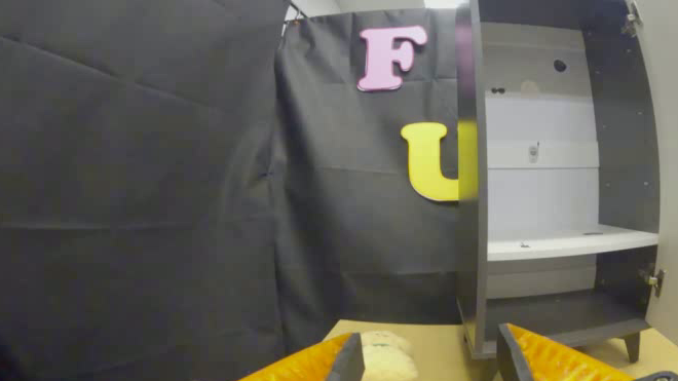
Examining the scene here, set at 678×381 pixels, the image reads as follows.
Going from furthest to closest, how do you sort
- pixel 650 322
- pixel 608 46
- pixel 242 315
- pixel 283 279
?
pixel 283 279
pixel 242 315
pixel 608 46
pixel 650 322

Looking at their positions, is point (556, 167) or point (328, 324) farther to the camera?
point (328, 324)

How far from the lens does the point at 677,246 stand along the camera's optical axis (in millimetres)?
321

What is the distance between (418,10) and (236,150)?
3.479 feet

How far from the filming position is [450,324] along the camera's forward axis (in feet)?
3.326

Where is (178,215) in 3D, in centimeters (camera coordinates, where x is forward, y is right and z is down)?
(84.6, -45.7, 8.6)

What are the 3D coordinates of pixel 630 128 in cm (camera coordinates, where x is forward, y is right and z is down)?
(48.0, 60.9, -13.8)

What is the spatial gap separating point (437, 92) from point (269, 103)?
26.59 inches

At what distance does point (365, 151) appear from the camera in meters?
1.180

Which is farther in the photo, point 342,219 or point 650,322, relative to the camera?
point 342,219

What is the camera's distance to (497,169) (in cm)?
71.6

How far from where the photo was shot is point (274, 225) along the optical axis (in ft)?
3.939

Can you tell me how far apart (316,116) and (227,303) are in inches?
32.51

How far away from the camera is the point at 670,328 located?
29.6 cm

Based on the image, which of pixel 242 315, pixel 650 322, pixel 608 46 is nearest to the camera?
pixel 650 322

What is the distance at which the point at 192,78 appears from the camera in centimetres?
89.0

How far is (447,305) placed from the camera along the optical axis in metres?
1.023

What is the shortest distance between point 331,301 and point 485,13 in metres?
1.143

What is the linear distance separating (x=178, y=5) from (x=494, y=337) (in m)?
1.249

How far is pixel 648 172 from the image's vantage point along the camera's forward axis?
42.3 centimetres

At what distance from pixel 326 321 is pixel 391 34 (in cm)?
136.1

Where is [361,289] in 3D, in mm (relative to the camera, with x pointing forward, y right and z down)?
(1107, 63, 393)

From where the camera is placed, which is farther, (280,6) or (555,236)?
(280,6)
